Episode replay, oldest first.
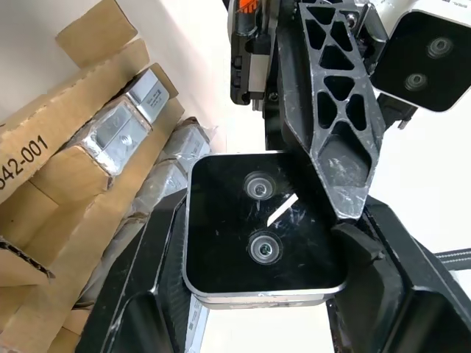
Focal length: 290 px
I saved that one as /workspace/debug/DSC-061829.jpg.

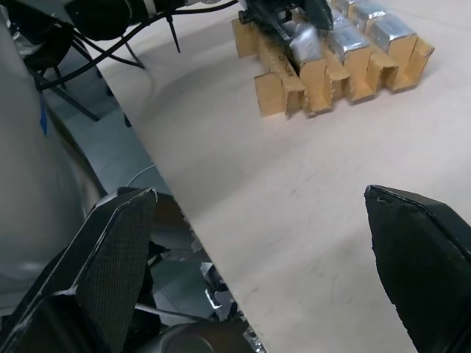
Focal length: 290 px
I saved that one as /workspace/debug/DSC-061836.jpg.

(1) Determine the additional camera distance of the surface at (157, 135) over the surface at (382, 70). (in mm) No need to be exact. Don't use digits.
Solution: sixty-six millimetres
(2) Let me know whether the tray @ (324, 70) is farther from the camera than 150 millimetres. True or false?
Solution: true
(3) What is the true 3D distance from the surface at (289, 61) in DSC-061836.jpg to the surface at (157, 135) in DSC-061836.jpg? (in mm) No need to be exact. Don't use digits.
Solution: one hundred sixty-eight millimetres
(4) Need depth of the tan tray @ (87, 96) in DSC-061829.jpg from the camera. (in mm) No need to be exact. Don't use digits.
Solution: one hundred fifty-six millimetres
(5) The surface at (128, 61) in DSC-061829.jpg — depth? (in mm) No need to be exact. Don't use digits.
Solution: one hundred ninety-three millimetres
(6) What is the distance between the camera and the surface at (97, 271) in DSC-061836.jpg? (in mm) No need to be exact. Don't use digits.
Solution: sixty-one millimetres
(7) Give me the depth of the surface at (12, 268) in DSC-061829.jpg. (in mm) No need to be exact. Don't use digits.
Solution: ninety-nine millimetres
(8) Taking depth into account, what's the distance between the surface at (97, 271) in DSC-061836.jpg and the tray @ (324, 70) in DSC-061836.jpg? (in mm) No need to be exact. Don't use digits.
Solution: two hundred eighty-two millimetres
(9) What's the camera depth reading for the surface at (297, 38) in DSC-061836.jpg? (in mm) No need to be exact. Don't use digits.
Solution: two hundred eighty-nine millimetres
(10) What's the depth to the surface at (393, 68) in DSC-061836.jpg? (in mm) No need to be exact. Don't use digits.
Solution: two hundred seventy-seven millimetres
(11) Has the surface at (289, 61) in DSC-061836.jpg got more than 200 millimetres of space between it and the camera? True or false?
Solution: true
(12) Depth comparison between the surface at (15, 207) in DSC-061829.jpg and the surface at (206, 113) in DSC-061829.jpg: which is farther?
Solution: the surface at (206, 113) in DSC-061829.jpg
